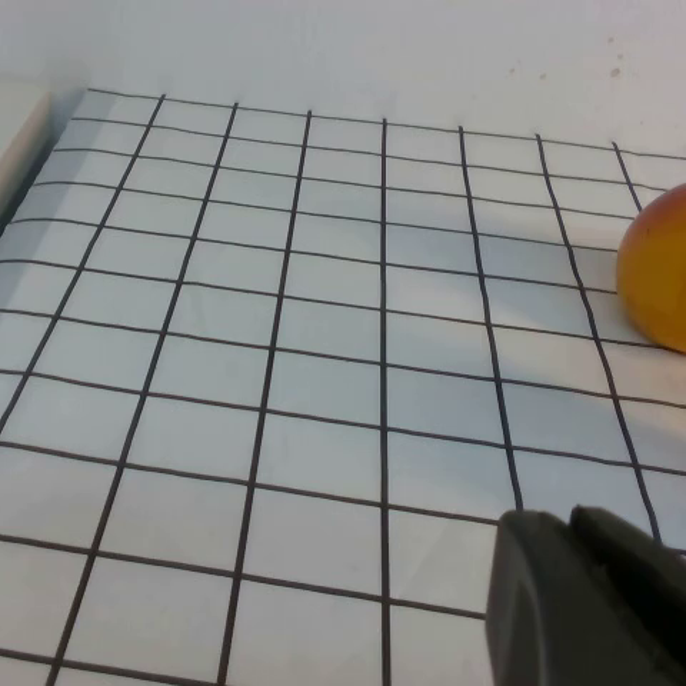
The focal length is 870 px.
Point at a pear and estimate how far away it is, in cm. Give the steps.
Position in the image: (658, 279)
Edges: (651, 202), (651, 342)
Size in the image = 342 - 202 = 140 px
Real size ≈ 5.8 cm
Depth = focal length * real size / size in the image = 870 * 5.8 / 140 = 36.0 cm
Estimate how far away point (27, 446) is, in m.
0.294
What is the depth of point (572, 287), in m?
0.387
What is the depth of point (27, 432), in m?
0.300
